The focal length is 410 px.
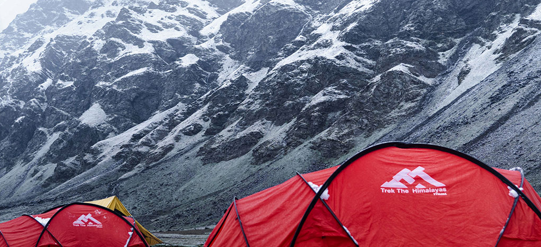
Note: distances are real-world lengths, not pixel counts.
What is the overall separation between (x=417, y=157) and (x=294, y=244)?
3.04 meters

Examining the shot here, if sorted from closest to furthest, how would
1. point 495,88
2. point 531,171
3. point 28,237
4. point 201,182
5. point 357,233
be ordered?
1. point 357,233
2. point 28,237
3. point 531,171
4. point 495,88
5. point 201,182

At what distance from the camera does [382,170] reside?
822cm

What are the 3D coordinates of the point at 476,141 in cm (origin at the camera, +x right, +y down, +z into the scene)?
(2589, 243, 5371)

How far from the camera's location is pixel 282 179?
6881cm

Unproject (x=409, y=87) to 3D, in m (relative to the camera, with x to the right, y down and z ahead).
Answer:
(26.83, -6.97, 82.43)

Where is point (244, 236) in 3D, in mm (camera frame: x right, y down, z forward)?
(-539, 2306, 8222)

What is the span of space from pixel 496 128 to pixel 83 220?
54.3m

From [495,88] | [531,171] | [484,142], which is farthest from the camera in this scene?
[495,88]

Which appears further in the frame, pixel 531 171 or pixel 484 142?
pixel 484 142

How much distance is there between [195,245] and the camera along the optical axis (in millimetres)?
31971

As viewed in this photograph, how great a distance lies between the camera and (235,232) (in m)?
8.55

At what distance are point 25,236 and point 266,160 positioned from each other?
2657 inches

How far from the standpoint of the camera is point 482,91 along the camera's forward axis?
6824 cm

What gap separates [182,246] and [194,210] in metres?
35.0

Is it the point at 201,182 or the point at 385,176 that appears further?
the point at 201,182

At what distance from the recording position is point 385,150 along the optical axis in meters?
8.60

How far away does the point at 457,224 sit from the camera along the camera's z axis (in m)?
7.62

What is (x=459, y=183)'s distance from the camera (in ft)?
26.3

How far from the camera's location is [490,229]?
24.6 feet

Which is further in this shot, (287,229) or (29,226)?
(29,226)

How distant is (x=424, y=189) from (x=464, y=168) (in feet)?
3.26

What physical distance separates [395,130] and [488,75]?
18538 mm
